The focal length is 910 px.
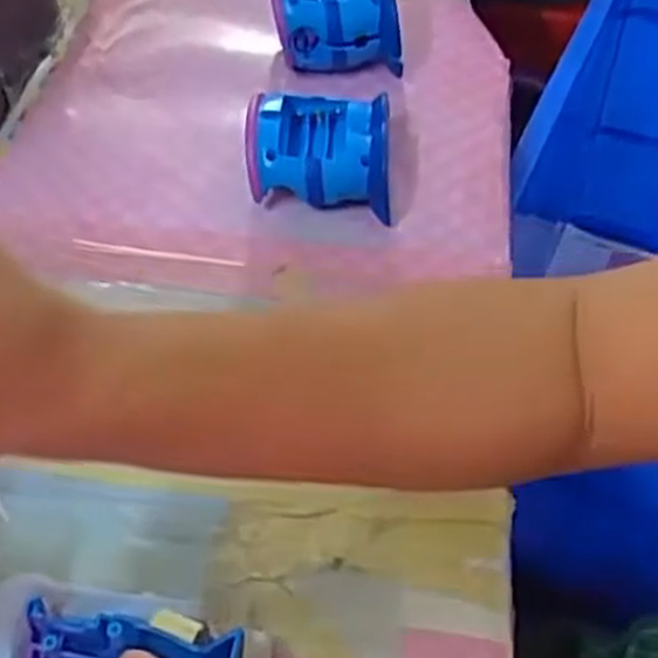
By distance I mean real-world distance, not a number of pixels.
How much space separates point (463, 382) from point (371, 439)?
3.9 centimetres

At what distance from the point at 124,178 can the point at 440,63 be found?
243 mm

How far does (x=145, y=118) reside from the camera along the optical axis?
1.975ft

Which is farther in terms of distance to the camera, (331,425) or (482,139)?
(482,139)

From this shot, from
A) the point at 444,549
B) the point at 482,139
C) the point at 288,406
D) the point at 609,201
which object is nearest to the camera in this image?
the point at 288,406

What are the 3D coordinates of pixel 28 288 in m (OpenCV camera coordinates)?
(-0.077, -0.011, 0.230)

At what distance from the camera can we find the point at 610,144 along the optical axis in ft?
3.313

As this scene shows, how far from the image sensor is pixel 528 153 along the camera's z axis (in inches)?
28.36

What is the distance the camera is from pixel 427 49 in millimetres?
656

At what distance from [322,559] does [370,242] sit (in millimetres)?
188

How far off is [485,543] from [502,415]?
0.109 metres

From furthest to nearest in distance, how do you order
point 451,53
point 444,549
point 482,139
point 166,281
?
point 451,53, point 482,139, point 166,281, point 444,549

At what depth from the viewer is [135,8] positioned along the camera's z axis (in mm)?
679

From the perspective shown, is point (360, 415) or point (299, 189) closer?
point (360, 415)

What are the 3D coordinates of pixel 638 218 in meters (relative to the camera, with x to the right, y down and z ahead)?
(0.359, -0.131, 1.066)

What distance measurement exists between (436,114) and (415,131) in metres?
0.028

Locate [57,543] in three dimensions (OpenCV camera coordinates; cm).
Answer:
(-12.0, 9.4, 40.8)

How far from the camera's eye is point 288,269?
1.680 ft

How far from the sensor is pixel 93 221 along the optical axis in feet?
1.765

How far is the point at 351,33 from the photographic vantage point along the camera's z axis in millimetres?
598

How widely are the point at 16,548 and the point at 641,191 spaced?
84.5 cm

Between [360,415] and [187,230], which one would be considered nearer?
[360,415]

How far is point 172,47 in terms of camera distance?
64.7 cm
